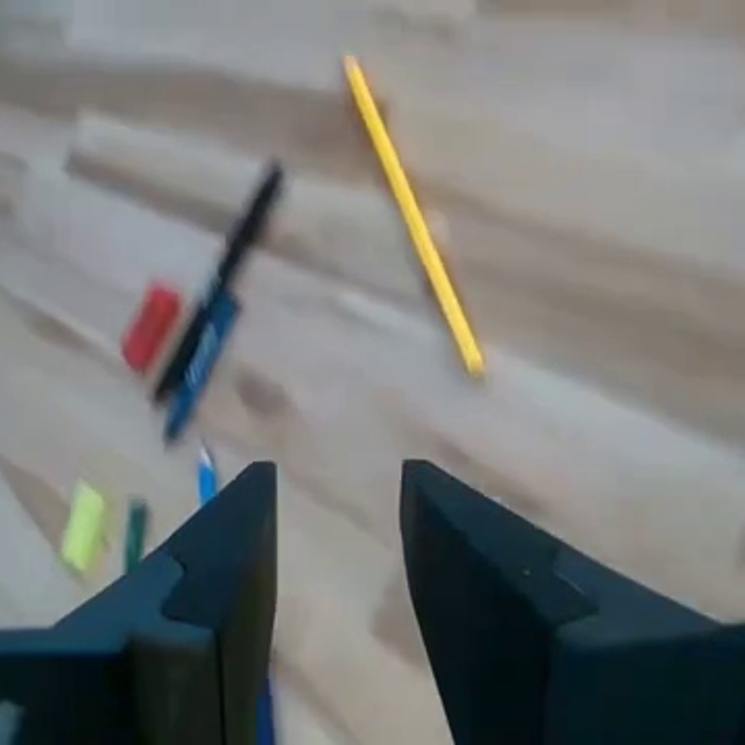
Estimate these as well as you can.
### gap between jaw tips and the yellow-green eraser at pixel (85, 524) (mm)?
322 mm

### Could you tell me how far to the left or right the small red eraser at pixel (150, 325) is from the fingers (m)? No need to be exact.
Left: 0.09 m

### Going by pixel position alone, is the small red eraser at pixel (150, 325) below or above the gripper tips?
Above

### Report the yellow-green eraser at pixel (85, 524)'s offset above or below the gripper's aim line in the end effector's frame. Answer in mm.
Down: 166 mm

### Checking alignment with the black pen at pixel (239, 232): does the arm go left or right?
Left

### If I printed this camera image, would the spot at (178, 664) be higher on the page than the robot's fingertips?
No

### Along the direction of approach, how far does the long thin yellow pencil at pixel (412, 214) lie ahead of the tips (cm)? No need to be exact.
21 cm

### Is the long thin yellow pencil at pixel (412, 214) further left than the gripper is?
No

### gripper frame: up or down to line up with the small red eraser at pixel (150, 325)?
Down

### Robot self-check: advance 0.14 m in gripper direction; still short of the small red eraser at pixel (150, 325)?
Yes

